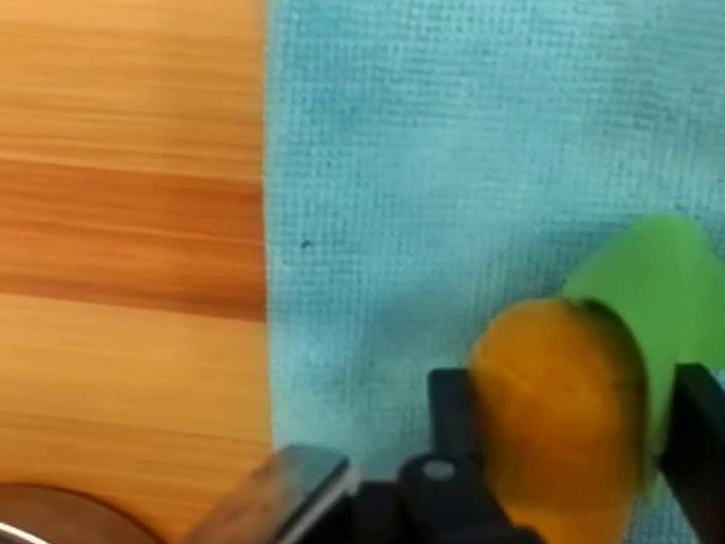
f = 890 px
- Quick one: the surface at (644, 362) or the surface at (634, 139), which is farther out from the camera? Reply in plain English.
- That would be the surface at (634, 139).
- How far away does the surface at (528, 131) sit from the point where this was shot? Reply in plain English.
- I'd estimate 176 mm.
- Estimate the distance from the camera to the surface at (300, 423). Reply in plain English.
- It's roughly 196 mm from the lens.
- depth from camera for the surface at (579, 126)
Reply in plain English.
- 174 mm from the camera.
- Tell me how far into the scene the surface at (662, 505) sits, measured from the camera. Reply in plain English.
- Around 176 mm.
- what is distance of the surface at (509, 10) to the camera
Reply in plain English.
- Approximately 171 mm.
